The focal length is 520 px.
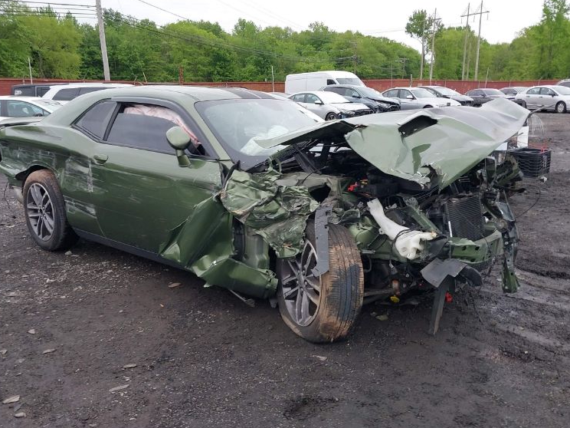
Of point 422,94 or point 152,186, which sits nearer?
point 152,186

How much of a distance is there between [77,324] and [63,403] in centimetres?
105

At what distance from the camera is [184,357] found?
3.35m

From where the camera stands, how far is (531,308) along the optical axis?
3.95 m

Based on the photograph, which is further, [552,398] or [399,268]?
[399,268]

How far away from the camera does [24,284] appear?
4629 millimetres

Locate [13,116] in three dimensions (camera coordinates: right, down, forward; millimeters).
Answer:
(-6480, -2331, 12253)

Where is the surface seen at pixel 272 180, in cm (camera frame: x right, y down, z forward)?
(-9, -23, 361)

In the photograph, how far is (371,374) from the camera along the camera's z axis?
3.08m

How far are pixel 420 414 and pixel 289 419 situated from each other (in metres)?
0.68

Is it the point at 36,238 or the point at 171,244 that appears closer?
the point at 171,244

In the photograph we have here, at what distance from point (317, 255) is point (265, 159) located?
1000mm

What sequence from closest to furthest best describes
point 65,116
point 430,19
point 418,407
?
point 418,407
point 65,116
point 430,19

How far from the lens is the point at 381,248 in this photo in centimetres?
331

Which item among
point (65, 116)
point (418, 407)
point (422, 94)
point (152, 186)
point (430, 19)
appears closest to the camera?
point (418, 407)

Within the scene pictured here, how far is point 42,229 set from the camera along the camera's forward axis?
17.6 feet

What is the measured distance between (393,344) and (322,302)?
0.60 metres

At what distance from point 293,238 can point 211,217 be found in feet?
2.14

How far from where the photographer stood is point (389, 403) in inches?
111

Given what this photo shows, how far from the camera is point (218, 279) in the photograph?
3.73 metres

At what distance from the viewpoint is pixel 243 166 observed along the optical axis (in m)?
3.79

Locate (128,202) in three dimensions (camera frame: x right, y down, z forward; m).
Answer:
(-1.31, -0.09, 4.29)

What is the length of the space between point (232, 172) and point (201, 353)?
1271 mm
